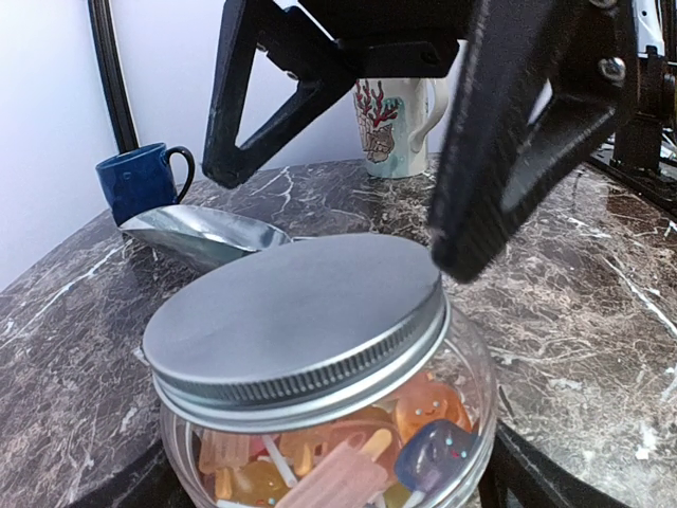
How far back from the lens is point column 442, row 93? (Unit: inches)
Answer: I'd estimate 13.4 inches.
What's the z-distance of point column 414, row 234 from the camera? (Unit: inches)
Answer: Close to 10.9 inches.
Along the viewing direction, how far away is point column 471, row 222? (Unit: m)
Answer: It's roughly 0.053 metres from the lens.
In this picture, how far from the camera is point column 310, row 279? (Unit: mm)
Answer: Estimated at 94 millimetres.
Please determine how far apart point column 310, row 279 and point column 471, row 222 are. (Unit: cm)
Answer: I get 5.1 centimetres.
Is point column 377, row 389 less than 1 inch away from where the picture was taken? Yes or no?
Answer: no
